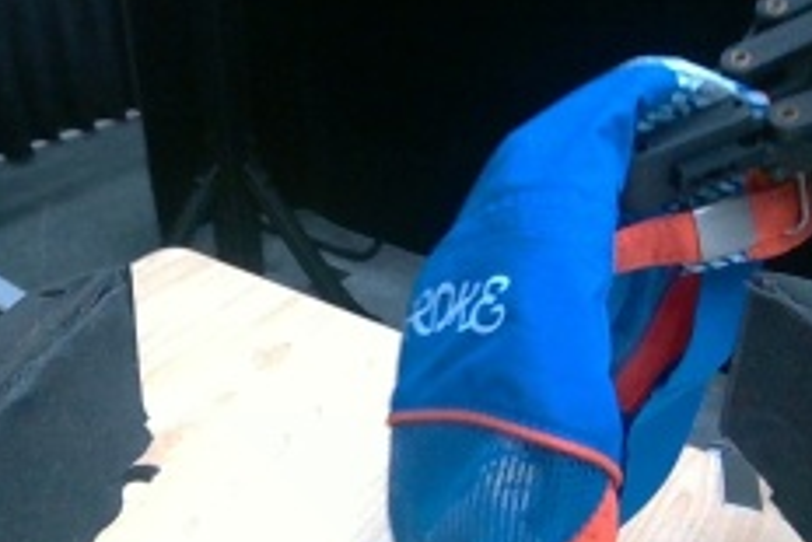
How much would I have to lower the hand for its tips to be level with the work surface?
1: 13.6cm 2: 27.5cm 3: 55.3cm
2
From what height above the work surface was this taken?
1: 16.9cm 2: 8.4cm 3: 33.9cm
3
